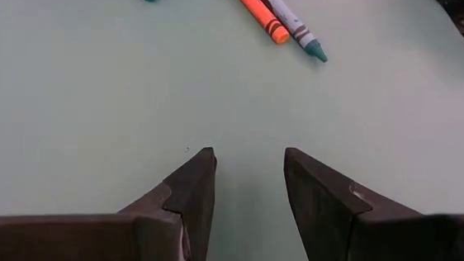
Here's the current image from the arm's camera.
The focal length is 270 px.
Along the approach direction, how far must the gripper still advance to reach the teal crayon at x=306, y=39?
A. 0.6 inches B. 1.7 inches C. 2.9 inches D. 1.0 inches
C. 2.9 inches

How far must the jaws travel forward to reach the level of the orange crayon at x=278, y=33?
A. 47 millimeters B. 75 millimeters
B. 75 millimeters

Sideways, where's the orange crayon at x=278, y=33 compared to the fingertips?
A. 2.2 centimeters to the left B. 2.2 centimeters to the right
B. 2.2 centimeters to the right

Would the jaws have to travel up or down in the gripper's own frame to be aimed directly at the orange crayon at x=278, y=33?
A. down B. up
B. up

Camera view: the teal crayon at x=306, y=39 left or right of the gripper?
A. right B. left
A. right

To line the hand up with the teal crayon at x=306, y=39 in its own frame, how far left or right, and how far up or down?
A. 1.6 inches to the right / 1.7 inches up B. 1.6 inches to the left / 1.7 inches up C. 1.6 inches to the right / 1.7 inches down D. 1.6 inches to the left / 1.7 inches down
A. 1.6 inches to the right / 1.7 inches up

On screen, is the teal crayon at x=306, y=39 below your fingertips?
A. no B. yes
A. no

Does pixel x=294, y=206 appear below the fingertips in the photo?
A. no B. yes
B. yes

